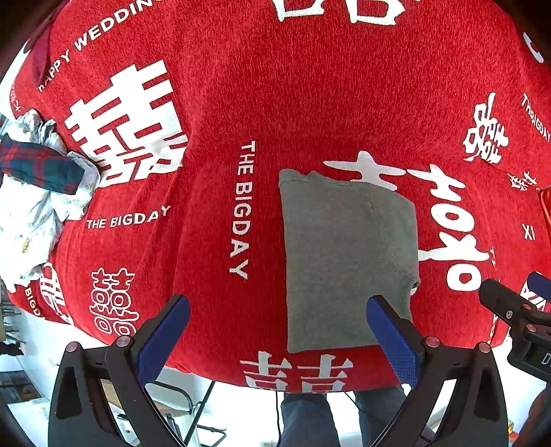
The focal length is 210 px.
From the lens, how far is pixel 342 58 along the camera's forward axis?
0.237 meters

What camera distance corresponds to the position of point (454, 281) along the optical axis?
0.311 meters

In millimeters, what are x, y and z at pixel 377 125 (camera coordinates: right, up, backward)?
(195, 212, -338)

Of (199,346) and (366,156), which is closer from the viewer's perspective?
(199,346)

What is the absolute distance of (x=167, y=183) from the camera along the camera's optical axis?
0.455 metres

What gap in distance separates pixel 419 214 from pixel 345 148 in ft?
0.695

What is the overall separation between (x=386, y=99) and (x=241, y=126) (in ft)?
0.925

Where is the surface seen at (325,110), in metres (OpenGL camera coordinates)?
(0.086, 0.222, -0.327)

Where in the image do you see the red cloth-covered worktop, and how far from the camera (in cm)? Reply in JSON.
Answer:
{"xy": [310, 103], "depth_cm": 31.7}

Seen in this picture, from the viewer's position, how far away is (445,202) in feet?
1.202

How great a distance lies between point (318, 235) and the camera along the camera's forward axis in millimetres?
313

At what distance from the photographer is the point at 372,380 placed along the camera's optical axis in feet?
1.003

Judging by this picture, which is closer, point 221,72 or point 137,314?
point 221,72

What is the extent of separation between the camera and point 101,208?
435mm

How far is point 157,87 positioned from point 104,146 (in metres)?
0.242

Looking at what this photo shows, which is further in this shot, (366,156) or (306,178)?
(366,156)

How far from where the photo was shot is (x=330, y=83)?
0.279m
